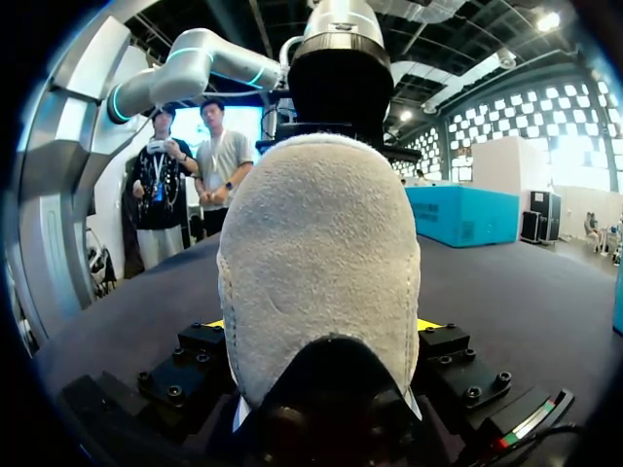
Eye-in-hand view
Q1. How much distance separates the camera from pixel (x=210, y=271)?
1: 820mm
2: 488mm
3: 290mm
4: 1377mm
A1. 3: 290mm

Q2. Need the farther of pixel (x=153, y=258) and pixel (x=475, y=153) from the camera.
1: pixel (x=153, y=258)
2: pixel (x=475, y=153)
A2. 2: pixel (x=475, y=153)

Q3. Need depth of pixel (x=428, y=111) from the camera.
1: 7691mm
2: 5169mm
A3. 2: 5169mm

